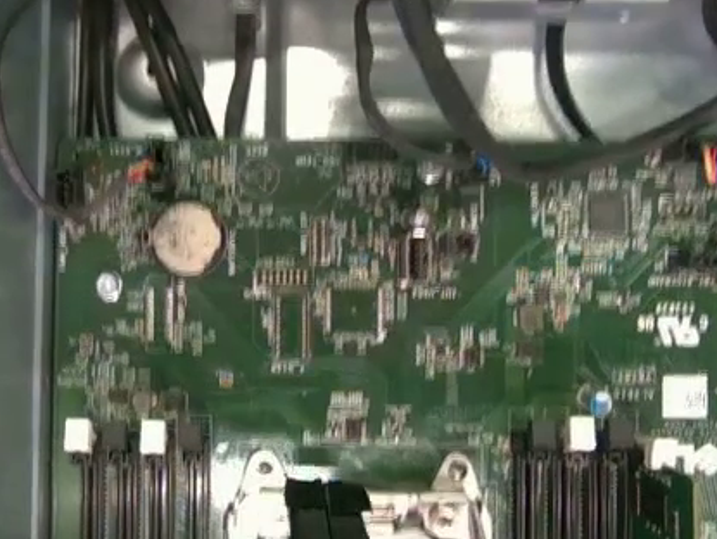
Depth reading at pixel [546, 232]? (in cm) 20.9 cm
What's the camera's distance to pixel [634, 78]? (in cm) 22.5 cm
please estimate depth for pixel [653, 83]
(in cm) 22.6 cm
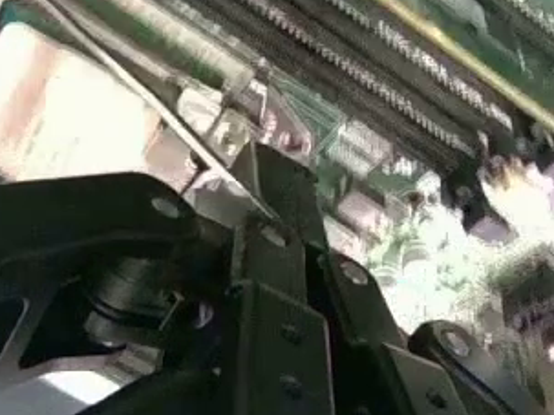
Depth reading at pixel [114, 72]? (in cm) 15.4 cm
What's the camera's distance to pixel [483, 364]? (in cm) 12.1 cm
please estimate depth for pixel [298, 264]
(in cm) 12.0 cm
